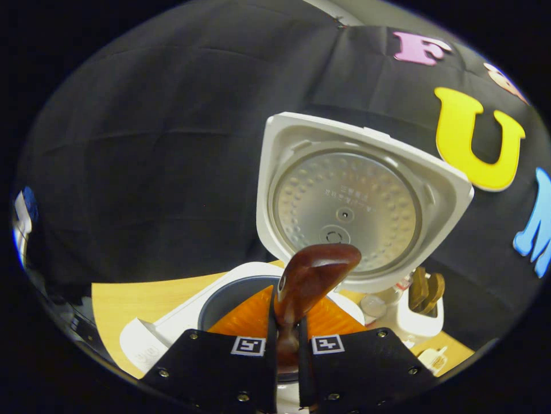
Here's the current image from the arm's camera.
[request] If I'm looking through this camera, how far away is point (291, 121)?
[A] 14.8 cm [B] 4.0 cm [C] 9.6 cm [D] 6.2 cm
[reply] [A] 14.8 cm
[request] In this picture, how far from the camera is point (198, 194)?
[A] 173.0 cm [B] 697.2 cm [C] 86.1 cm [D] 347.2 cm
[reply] [C] 86.1 cm
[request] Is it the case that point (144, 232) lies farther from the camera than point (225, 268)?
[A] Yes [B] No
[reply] [B] No
